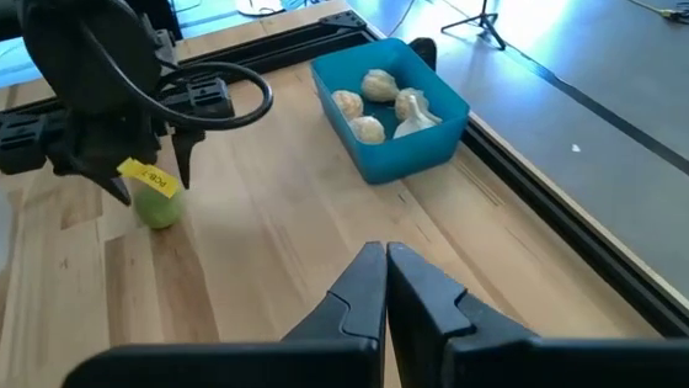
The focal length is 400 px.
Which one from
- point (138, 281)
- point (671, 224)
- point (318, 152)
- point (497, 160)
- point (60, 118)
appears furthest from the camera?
point (671, 224)

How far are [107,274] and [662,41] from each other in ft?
9.232

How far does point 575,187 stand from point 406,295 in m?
1.680

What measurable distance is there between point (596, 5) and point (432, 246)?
113.52 inches

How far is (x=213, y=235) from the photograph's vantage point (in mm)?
409

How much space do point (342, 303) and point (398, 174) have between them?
1.204 feet

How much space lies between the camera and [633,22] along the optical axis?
7.575 feet

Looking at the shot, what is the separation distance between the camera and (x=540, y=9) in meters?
2.501

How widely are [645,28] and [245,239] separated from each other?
2.796 meters

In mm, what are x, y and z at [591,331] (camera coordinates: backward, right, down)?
(-313, 197, 110)

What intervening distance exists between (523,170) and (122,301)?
41.2 centimetres

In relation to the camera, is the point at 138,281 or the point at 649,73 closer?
the point at 138,281

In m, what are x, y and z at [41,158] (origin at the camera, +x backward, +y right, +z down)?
(-0.311, -0.235, -0.028)

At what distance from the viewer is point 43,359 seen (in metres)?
0.337

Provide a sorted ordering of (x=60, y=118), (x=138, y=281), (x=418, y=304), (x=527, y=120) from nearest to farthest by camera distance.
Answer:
(x=418, y=304), (x=60, y=118), (x=138, y=281), (x=527, y=120)

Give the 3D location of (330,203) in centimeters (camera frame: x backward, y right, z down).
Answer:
(-42.5, -1.5, 1.0)

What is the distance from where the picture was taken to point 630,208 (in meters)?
1.426

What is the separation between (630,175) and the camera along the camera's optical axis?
5.025ft

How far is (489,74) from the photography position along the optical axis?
6.774 ft

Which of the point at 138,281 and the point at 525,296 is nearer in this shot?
the point at 525,296

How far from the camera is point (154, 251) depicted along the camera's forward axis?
40.2 cm

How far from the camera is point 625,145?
1641 millimetres

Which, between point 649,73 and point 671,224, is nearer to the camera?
point 671,224
